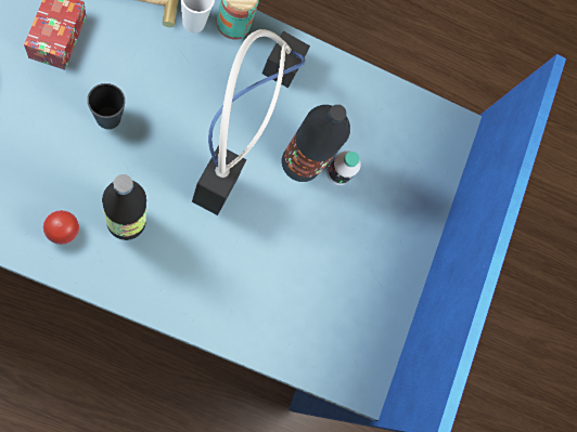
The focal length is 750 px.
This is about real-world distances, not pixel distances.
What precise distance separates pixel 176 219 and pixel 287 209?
0.231m

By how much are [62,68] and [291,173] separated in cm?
51.3

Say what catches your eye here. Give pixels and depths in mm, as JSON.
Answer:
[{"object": "cup", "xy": [106, 104], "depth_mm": 1527}, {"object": "bottle", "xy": [316, 142], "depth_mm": 1357}]

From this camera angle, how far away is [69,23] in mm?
1498

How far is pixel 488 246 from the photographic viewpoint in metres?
1.326

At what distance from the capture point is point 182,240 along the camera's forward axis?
4.966ft

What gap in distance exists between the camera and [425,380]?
4.425 ft

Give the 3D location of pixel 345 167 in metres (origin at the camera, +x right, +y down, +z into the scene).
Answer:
(0.116, -0.099, 1.514)

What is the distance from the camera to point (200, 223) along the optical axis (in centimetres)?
152.8

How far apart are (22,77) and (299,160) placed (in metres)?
0.586

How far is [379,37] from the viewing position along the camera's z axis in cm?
276.0

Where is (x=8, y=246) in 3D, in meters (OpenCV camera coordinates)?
(-0.534, 0.058, 1.449)

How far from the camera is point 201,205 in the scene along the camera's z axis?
151.9 centimetres

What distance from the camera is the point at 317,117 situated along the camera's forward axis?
1.340 metres

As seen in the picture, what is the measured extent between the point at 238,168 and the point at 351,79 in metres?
0.407
